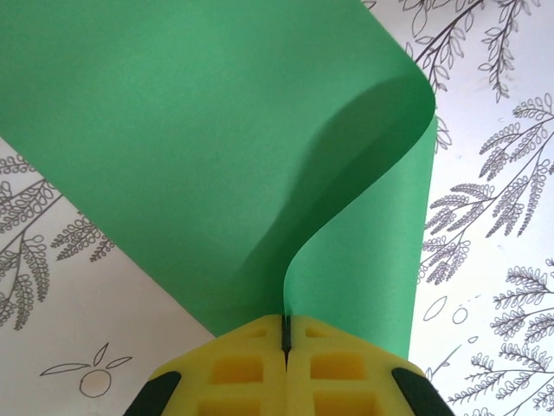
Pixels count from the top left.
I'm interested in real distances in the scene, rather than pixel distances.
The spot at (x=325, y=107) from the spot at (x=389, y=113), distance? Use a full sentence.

Taking depth into account, the spot at (x=325, y=107) and the spot at (x=389, y=113) are 0.8in apart.

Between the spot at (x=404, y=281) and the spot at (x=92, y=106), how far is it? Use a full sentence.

The estimated distance from the spot at (x=404, y=281) to the spot at (x=92, y=106) is 4.0in.

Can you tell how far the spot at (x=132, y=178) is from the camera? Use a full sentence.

Measured from the camera, the spot at (x=132, y=178) is 3.5in away.

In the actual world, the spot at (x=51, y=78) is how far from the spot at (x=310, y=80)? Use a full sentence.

The segment joining the spot at (x=51, y=78) and the spot at (x=310, y=80) has a length of 2.6in.

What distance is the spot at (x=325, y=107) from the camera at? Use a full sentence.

The z-distance from the camera to the spot at (x=325, y=107) is 3.8in.

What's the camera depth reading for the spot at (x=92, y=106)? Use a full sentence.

The estimated depth of the spot at (x=92, y=106) from the camera is 3.3in.

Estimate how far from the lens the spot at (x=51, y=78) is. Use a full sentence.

The photo places the spot at (x=51, y=78) at a depth of 3.2in.

